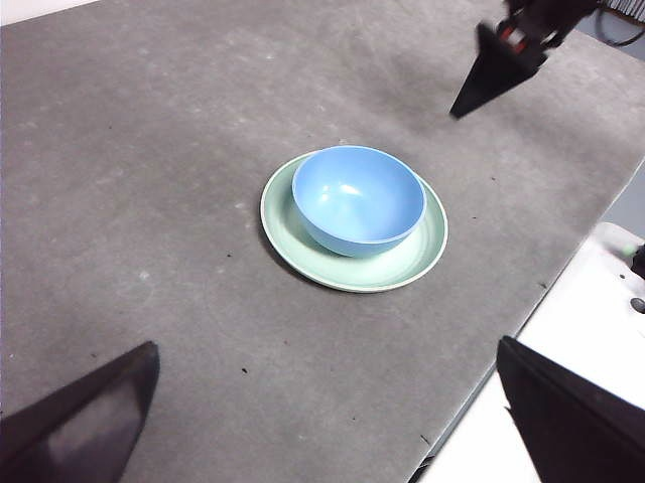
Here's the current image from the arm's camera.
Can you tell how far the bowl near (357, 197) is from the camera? 51.8cm
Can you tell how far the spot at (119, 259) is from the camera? 44.1cm
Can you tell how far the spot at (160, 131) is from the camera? 56.2cm
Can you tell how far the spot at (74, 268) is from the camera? 42.9cm
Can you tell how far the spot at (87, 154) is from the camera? 52.2cm
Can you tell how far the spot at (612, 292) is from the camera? 48.8cm
